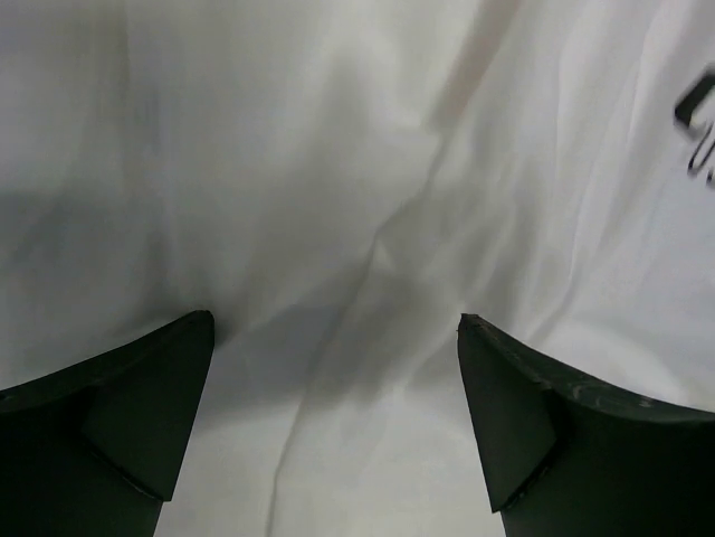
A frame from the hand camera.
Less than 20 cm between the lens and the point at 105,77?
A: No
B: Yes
B

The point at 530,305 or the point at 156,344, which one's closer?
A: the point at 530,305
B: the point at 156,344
B

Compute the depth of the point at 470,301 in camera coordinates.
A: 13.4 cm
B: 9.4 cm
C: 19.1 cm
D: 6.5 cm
C

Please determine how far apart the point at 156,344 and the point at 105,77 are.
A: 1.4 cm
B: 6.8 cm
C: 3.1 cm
B

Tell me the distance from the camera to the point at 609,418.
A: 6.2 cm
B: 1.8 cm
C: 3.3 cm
A

